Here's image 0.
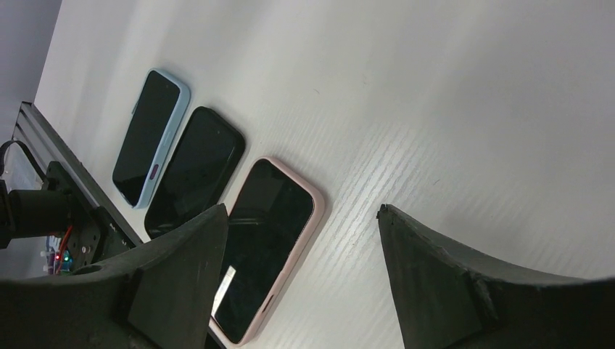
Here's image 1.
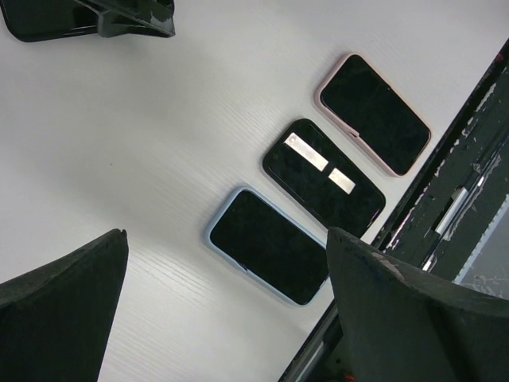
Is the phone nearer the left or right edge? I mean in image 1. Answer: right
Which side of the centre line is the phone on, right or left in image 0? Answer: left
